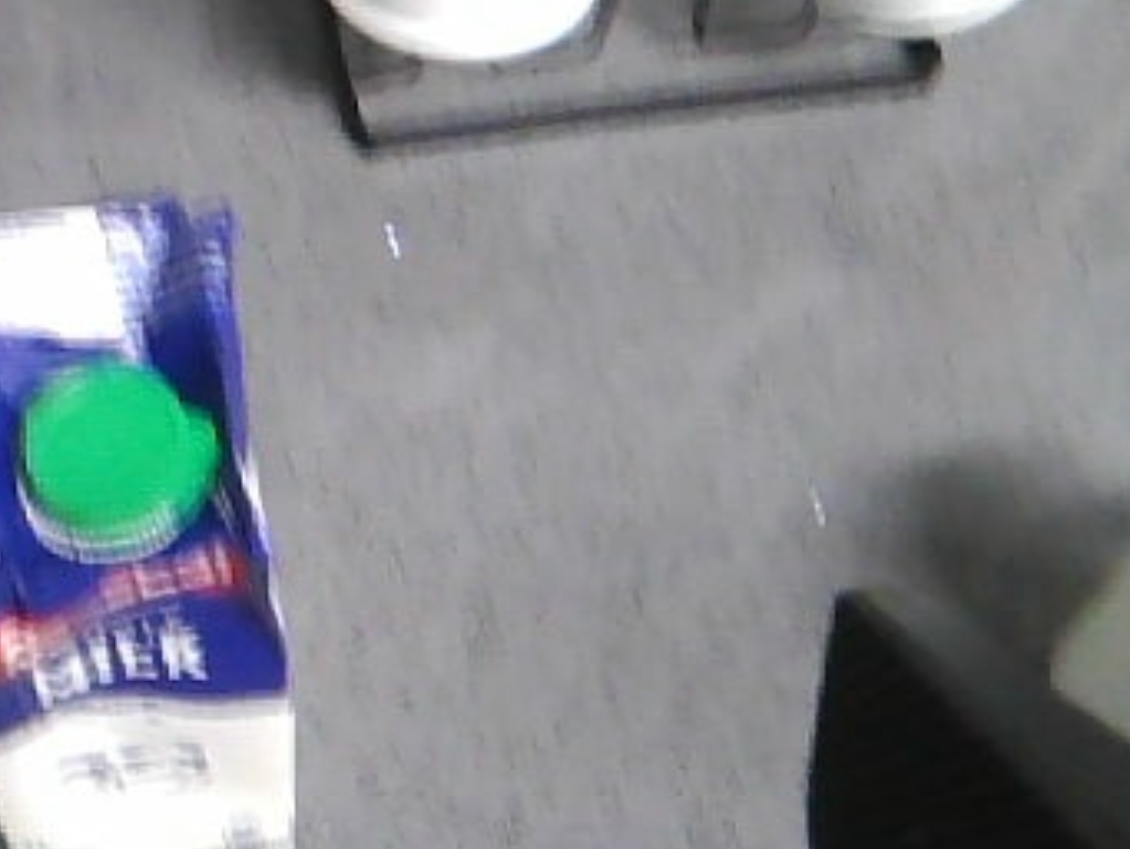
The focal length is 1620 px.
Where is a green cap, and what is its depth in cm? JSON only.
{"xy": [117, 456], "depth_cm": 30.6}
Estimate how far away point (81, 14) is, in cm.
63.3
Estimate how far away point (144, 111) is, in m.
0.607
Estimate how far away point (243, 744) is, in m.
0.390
